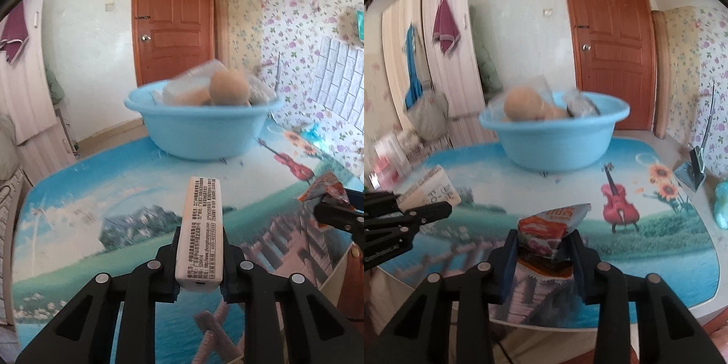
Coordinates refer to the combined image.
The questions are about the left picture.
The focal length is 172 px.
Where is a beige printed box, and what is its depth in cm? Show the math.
Position in the image: (202, 229)
Endpoints: (180, 232), (223, 234)
Size in the image = sqrt((223 - 180)^2 + (234 - 232)^2) = 43 px
Actual size ≈ 1.9 cm
Depth = focal length * actual size / size in the image = 172 * 1.9 / 43 = 7.6 cm
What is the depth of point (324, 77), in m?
0.79
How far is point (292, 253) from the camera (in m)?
0.14
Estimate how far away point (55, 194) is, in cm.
21.0
